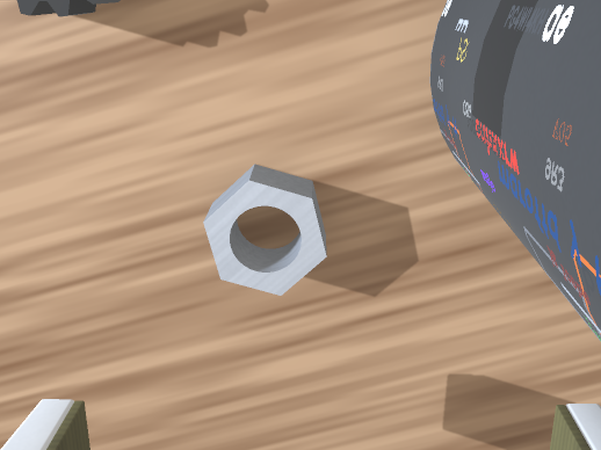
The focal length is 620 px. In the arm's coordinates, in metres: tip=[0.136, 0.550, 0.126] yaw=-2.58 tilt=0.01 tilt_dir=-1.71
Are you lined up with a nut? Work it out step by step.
Nut: at (253, 258)
Where the gripper would land: (318, 309)
Error right in the picture ≈ -0.016 m
Error up in the picture ≈ 0.018 m
Picture right, in the arm's axes = (cos(yaw), sin(yaw)) = (cos(-2.58), sin(-2.58)) = (-0.846, -0.533)
Picture up, in the arm's axes = (-sin(yaw), cos(yaw)) = (0.533, -0.846)
Move = error right * picture right + error up * picture up = -0.016 * (-0.846, -0.533) + 0.018 * (0.533, -0.846) = (0.023, -0.007) m
New position = tip + move = (0.136, 0.550) + (0.023, -0.007) = (0.159, 0.543) m
Length of the move = sqrt(0.023^2 + (-0.007)^2) = 0.024 m
Lined up (within 0.02 m)? 0.024 >= 0.02, so no
